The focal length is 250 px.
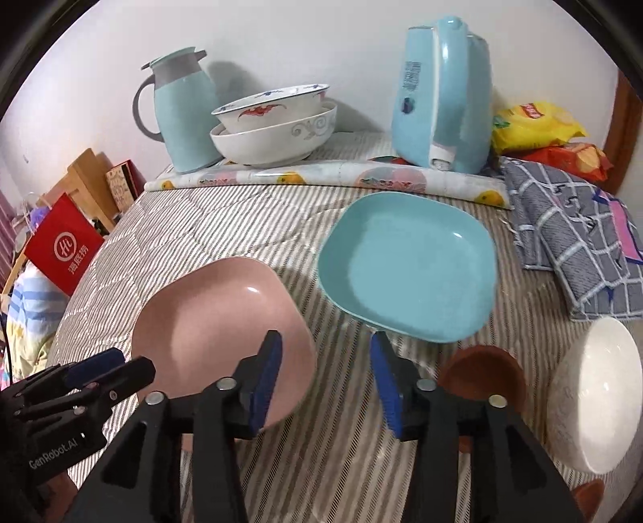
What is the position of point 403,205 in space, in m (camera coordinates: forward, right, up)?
(0.231, 0.076, 0.068)

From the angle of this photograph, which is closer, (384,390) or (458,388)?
(384,390)

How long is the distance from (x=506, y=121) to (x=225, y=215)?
16.70 inches

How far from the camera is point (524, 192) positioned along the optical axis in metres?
0.183

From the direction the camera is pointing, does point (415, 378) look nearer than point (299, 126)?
Yes

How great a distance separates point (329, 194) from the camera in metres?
0.286

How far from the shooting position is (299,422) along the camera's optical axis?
14.9cm

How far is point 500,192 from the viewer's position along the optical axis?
224mm

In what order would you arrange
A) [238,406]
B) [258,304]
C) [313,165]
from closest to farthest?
[238,406] < [258,304] < [313,165]

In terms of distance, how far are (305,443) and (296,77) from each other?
0.508m

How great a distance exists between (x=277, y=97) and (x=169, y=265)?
0.334 m

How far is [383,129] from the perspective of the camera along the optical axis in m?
0.392

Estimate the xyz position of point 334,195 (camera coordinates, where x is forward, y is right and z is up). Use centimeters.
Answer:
(28.3, 0.9, 9.3)

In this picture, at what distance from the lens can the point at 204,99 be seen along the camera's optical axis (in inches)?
12.09

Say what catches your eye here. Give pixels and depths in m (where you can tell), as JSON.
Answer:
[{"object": "red bag", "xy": [60, 250]}, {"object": "checked cloth", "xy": [575, 241]}, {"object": "blue kettle", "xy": [442, 93], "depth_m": 0.162}, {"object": "light blue square plate", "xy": [410, 262], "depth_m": 0.212}, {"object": "pink square plate", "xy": [217, 326], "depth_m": 0.193}, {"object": "thermos jug", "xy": [185, 117], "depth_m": 0.305}]

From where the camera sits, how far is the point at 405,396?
2.69 inches

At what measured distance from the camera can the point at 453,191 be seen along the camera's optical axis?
0.245 meters

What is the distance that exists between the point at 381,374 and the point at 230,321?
5.73 inches
